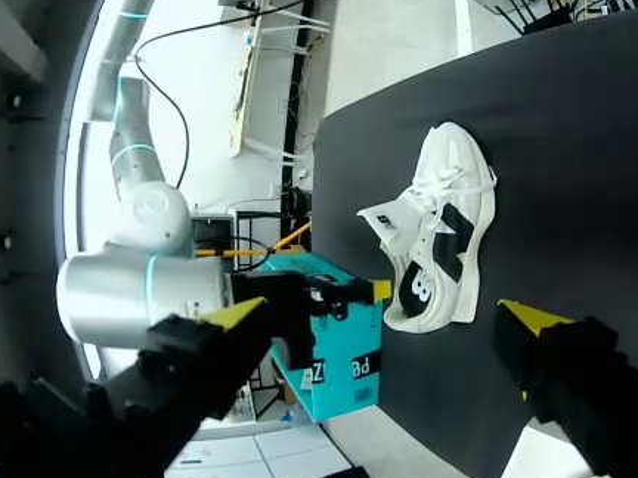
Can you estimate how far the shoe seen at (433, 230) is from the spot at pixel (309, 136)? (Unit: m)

2.894 m.

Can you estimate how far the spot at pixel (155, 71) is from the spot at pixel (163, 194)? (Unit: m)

3.296 m.

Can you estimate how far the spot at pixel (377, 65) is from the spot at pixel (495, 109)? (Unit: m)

1.874 m.

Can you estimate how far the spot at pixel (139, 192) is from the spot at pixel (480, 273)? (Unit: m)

0.453 m.

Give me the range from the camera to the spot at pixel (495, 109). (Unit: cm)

33.5 cm.

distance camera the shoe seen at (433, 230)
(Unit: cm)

35.3 cm.

